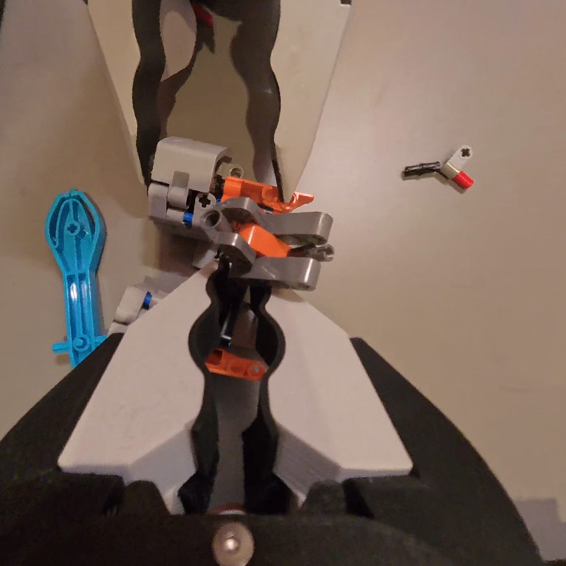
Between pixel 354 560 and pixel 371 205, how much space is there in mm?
164

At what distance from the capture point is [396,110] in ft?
0.66

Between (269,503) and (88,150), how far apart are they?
19.3cm

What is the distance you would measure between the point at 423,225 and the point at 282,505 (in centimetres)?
15.1

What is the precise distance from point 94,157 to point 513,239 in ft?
0.71

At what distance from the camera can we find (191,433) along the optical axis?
6.6cm

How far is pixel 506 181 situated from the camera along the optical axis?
0.20 metres

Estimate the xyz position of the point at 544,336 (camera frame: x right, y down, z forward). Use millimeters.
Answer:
(124, 28, 192)

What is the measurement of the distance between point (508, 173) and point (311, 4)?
0.14 meters

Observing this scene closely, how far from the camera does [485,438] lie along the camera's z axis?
7.07 inches

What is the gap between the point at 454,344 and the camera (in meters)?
0.18

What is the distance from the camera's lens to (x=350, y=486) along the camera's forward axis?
0.06 m

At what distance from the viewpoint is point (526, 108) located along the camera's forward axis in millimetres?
210

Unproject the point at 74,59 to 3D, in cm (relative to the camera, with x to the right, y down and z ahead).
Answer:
(-11.0, -11.6, 17.8)

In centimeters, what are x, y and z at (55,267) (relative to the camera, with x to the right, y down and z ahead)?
(-11.3, -0.7, 16.1)

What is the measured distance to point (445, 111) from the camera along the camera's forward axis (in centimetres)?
20.3

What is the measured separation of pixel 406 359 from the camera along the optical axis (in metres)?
0.18
